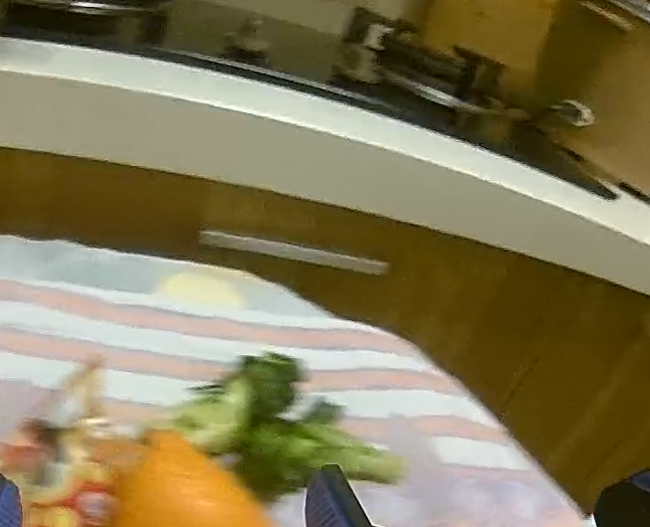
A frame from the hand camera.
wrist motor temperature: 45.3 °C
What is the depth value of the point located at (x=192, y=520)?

196 mm

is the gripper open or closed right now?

looks open

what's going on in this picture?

a blurry, tilted view of a kitchen shows a green vegetable, something bright orange and a crinkly wrapper on a striped cloth, with a stovetop and wooden cabinets behind.

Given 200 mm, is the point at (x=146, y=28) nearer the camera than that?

no

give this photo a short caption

green vegetable on a striped cloth in a kitchen

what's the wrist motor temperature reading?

45.3 °C

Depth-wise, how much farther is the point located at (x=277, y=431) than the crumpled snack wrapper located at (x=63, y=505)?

69 mm

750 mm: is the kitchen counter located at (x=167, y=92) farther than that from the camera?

no

